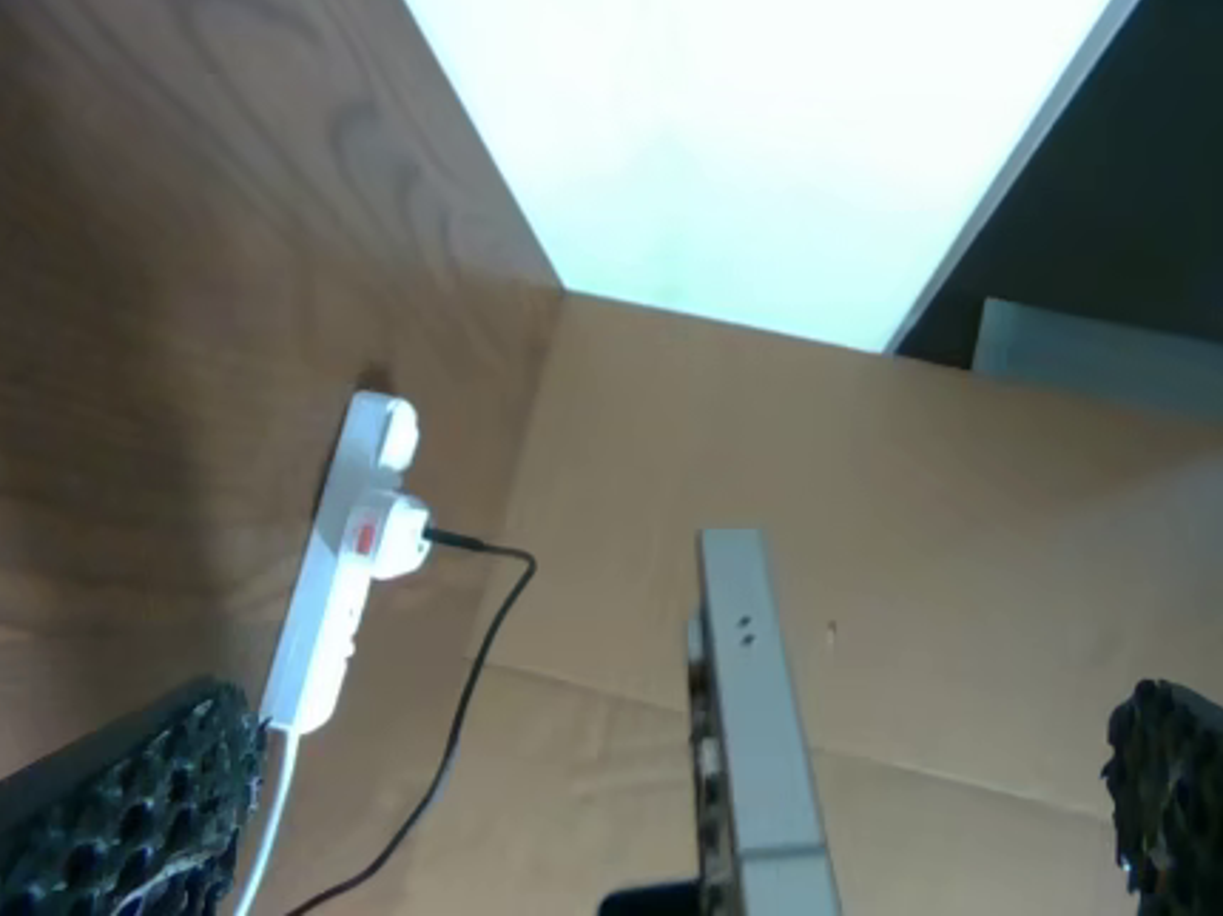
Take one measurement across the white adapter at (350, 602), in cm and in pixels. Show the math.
Real size: about 20.6 cm
Edges: (314, 731), (408, 403)
Size in the image = sqrt((408 - 314)^2 + (731 - 403)^2) = 341 px
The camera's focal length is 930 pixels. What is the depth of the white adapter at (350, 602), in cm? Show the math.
Distance = focal length * real size / size in the image = 930 * 20.6 / 341 = 56.2 cm
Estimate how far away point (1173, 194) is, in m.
0.99
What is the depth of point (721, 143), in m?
0.62
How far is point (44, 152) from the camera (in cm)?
30.2
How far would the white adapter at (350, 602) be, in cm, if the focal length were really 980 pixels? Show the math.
Distance = focal length * real size / size in the image = 980 * 20.6 / 341 = 59.2 cm
